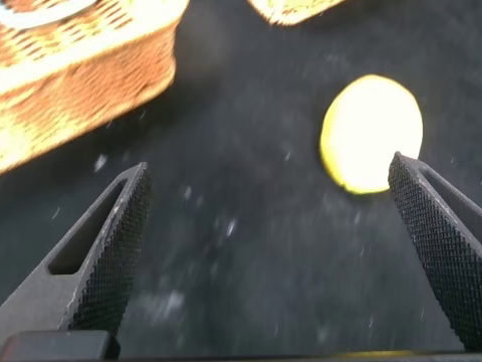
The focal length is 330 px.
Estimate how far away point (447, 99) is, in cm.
30.5
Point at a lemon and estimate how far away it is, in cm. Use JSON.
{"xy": [372, 133], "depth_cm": 20.1}
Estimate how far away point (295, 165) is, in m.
0.23
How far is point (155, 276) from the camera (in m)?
0.18
